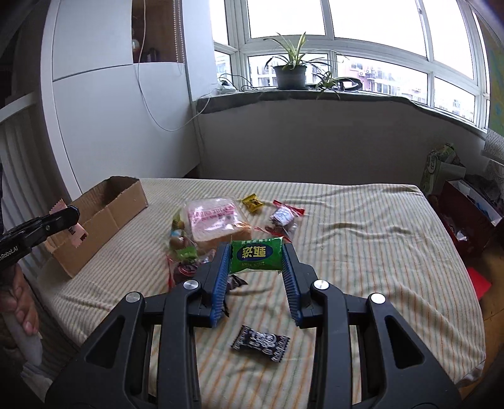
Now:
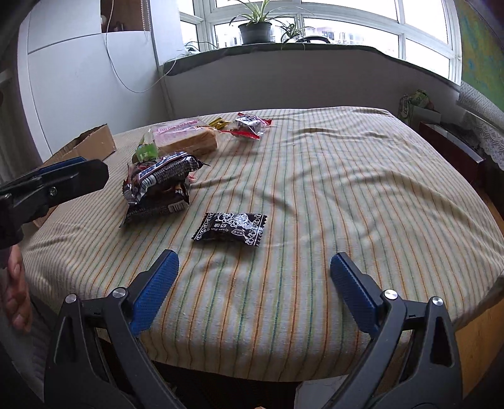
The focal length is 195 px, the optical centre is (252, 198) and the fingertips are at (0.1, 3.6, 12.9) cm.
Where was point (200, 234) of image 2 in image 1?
[238, 345]
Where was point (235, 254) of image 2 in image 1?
[263, 363]
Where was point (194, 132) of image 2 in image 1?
[231, 230]
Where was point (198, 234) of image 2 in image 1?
[236, 344]
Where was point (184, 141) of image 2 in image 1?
[221, 238]
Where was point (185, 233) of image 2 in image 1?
[225, 340]
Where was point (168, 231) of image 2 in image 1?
[211, 333]
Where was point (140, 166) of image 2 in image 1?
[182, 270]
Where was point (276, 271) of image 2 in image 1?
[289, 377]
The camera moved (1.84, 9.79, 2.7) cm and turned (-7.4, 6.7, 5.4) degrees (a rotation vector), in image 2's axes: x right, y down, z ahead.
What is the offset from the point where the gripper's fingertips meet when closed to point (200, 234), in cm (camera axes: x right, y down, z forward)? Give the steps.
Same point in image 1: (238, 345)
Lens distortion: too large to triangulate
Depth by eye ~ 13.8 cm
Right of the camera ~ -3.8 cm
Down from the camera ~ 2.7 cm
Offset = (right, down, depth) - fingertips = (-3.8, 2.7, 13.8) - (0.1, 3.6, 12.9) = (-3.9, -0.9, 0.9) cm
Between the fingers? maybe
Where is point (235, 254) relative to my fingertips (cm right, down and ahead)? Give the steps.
Same point in image 1: (263, 363)
Lens distortion: too large to triangulate
Depth by eye ~ 12.5 cm
Right of the camera ~ -1.2 cm
Down from the camera ~ 3.7 cm
Offset = (right, down, depth) - fingertips = (-1.2, 3.7, 12.5) - (0.1, 3.6, 12.9) = (-1.3, 0.1, -0.4) cm
Between the fingers? yes
